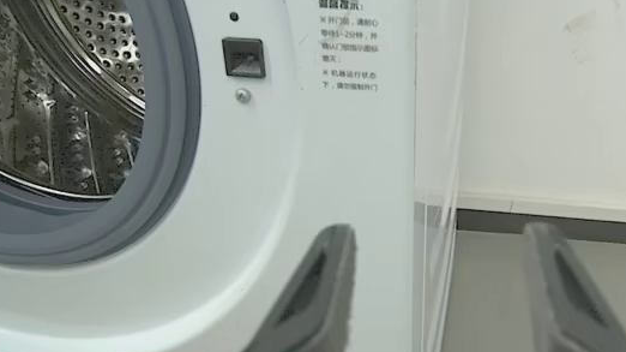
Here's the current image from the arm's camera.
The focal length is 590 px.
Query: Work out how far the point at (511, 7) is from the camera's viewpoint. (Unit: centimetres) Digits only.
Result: 84.8
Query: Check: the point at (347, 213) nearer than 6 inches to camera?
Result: no
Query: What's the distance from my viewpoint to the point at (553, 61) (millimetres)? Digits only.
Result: 859
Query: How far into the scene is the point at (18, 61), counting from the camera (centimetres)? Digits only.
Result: 78.0
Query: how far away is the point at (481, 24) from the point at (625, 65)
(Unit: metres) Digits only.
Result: 0.224
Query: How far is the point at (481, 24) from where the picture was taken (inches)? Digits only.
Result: 34.1
